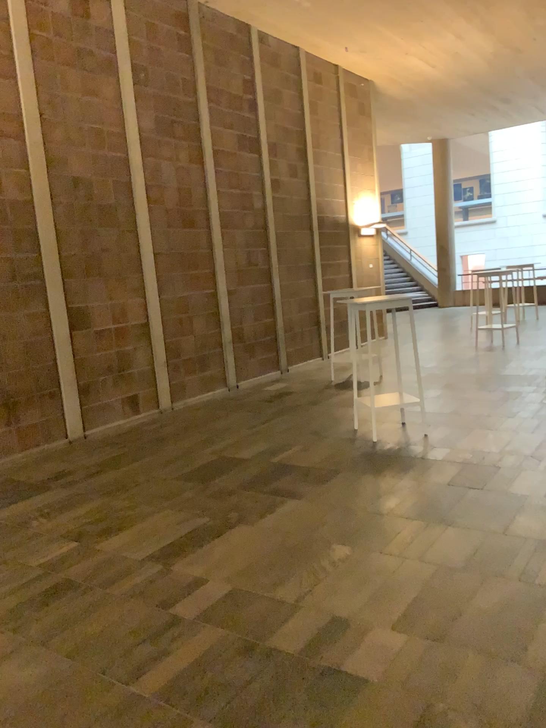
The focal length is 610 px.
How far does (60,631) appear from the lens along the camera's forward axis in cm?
263

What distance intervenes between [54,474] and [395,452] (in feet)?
8.72

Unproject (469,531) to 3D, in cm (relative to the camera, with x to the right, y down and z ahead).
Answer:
(104, 91, 325)

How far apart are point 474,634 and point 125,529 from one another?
6.99 ft

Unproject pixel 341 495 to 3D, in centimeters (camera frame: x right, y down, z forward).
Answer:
(43, 86, 393)

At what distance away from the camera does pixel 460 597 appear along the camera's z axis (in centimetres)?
263

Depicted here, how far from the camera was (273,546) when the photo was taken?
10.7ft

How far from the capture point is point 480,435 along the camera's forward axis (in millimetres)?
4859

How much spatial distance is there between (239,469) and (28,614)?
204 cm

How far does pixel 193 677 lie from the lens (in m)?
2.26

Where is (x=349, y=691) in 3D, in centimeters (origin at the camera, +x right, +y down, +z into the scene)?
(26, 114, 211)

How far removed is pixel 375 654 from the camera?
2.30 m

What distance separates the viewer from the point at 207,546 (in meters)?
3.35

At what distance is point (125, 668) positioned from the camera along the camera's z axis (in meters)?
2.34

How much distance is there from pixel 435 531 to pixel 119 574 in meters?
1.68

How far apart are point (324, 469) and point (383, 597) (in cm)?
179

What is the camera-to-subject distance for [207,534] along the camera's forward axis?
3500mm
